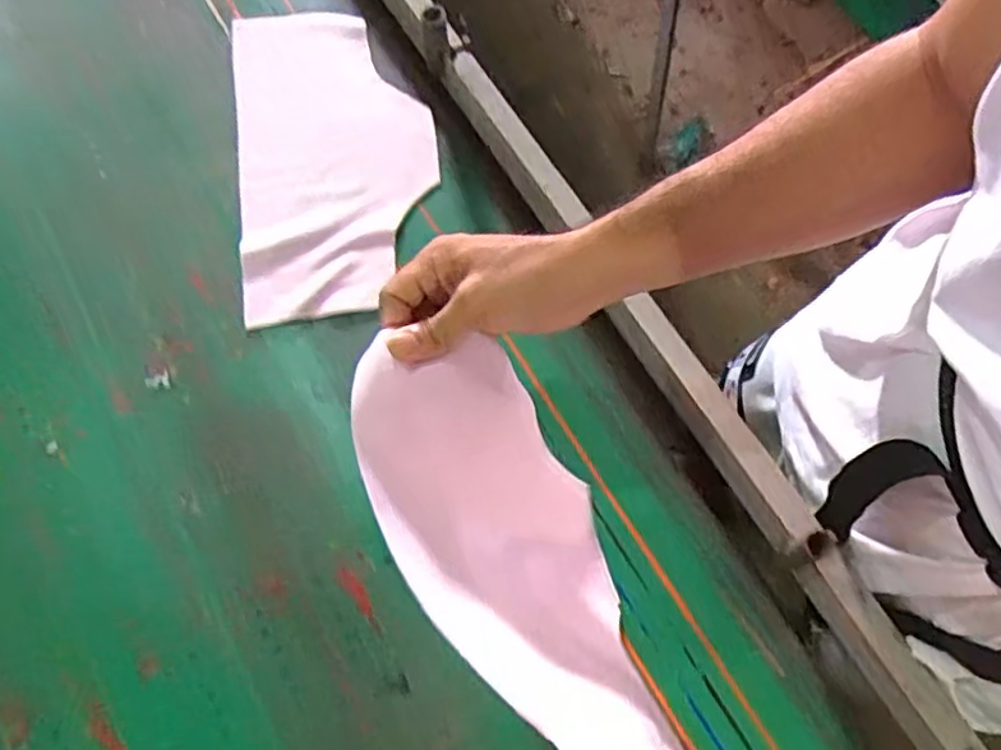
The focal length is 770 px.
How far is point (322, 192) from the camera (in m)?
0.65
